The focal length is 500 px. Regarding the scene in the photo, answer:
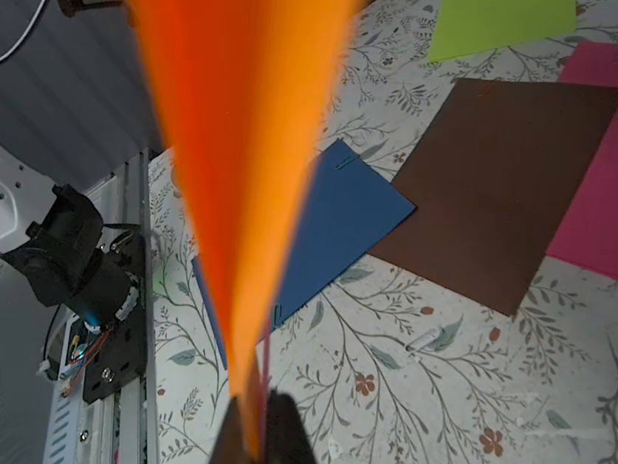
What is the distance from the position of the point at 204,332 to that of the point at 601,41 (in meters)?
0.442

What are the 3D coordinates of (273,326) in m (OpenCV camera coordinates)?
(-0.033, 0.072, 0.447)

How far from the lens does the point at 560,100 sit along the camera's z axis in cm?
43.6

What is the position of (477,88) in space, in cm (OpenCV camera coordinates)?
(16.6, -13.6, 49.6)

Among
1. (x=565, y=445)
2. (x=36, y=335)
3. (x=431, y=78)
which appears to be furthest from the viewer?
(x=36, y=335)

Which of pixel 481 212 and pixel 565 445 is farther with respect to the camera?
pixel 481 212

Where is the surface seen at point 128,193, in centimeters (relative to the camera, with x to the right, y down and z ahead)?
(-27.7, -5.6, 73.7)

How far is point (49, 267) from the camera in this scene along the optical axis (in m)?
0.468

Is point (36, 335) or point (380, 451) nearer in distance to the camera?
point (380, 451)

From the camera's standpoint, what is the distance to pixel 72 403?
515 millimetres

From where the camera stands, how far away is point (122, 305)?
0.544 m

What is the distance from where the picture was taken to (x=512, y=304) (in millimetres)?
359

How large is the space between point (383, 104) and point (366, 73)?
0.073 metres

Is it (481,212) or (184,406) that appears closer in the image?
(481,212)

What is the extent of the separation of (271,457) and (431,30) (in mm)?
596

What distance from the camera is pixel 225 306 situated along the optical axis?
8.3 cm

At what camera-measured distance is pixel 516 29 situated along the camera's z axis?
51.8 centimetres

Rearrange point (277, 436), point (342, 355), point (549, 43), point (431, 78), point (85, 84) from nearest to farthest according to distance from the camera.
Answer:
point (277, 436)
point (342, 355)
point (549, 43)
point (431, 78)
point (85, 84)

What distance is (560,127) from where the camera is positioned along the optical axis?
421 millimetres

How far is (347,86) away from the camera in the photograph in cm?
61.3

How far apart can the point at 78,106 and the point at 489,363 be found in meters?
0.676

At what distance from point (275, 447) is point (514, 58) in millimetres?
500

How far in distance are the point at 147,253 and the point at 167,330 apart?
0.135 m
